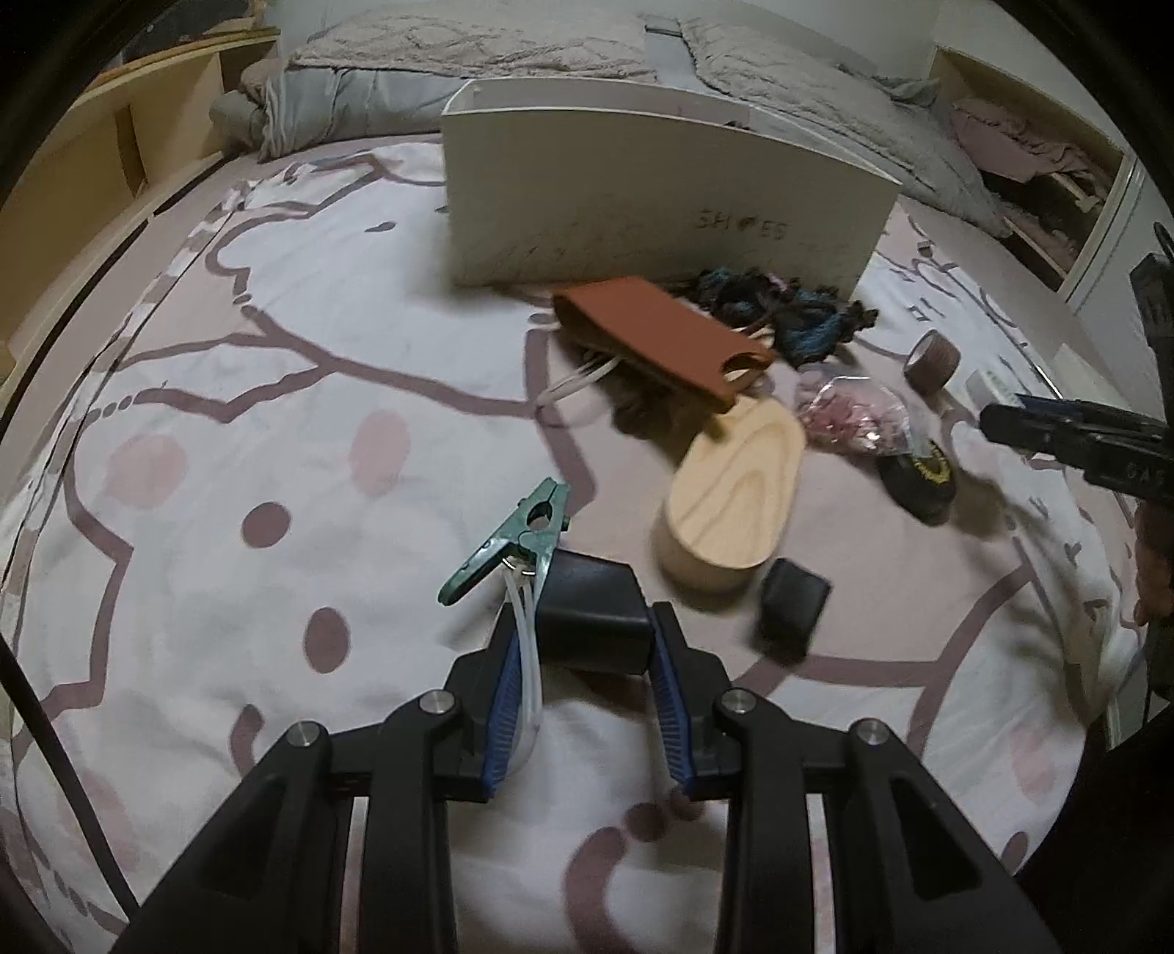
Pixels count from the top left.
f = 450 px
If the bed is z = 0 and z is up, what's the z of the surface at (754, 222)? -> About 2.5 inches.
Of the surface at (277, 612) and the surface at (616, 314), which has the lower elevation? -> The surface at (277, 612).
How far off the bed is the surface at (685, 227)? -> About 2.0 inches.
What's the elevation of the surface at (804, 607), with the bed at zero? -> About 0.7 inches.
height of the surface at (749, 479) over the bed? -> About 0.8 inches.
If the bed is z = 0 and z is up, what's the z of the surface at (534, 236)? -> About 1.4 inches.
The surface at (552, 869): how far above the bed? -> About 0.0 inches.
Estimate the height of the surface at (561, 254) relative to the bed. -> About 0.9 inches.
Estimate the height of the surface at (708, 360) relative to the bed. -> About 1.5 inches.
